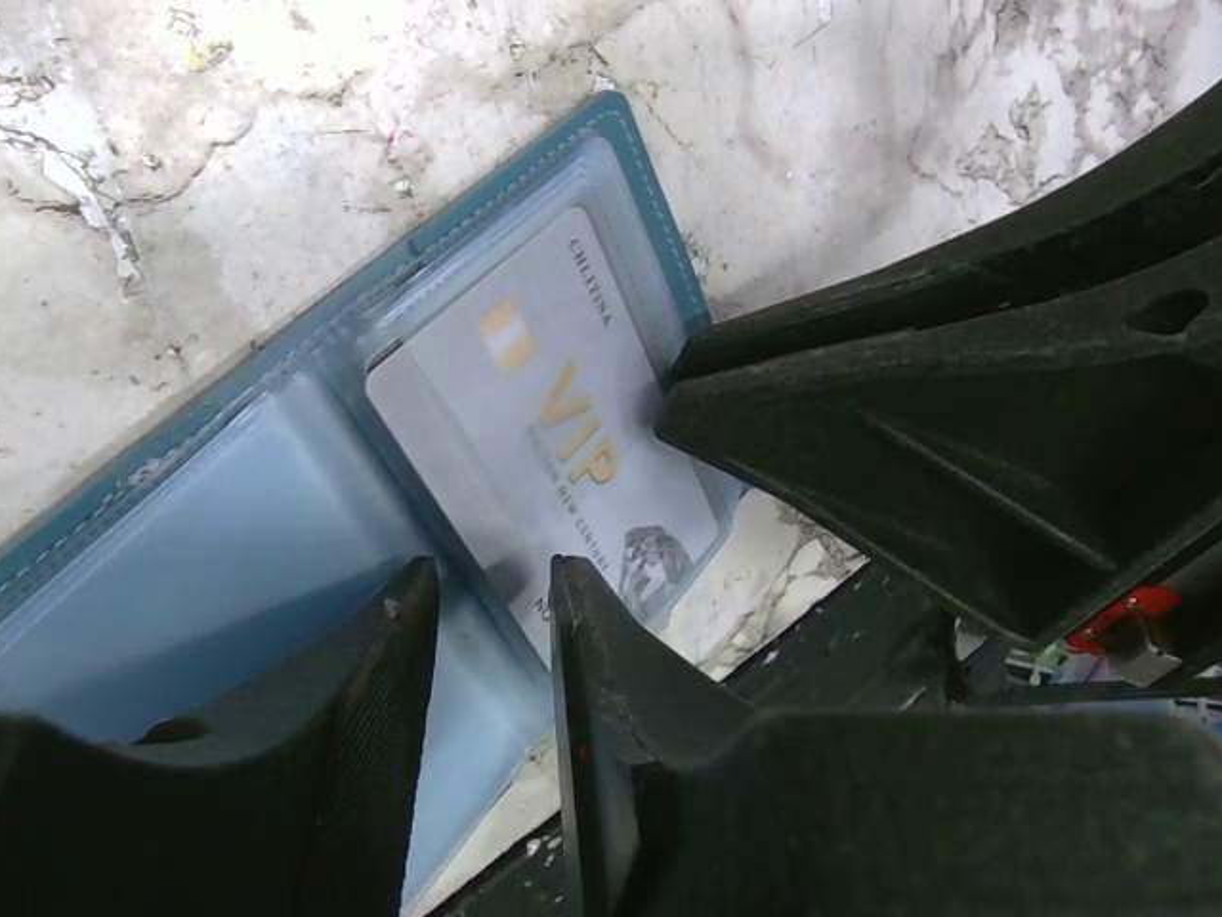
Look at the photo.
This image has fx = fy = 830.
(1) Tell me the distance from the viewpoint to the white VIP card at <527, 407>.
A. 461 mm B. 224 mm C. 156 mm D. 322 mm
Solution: C.
